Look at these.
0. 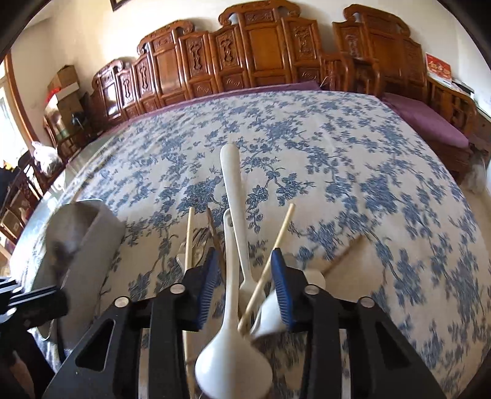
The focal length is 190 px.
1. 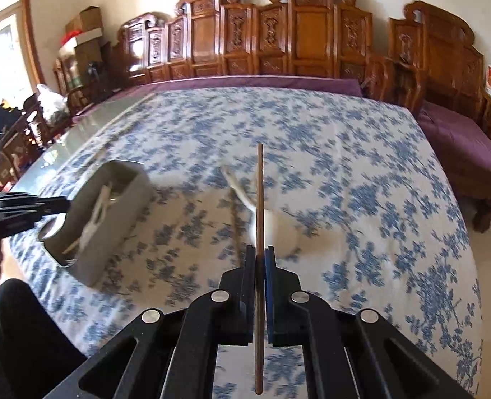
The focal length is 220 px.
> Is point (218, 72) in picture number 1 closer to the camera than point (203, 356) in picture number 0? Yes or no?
No
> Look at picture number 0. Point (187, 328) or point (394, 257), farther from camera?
Point (394, 257)
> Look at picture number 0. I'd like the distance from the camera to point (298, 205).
About 7.9 in
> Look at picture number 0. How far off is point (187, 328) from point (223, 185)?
About 7.9 in
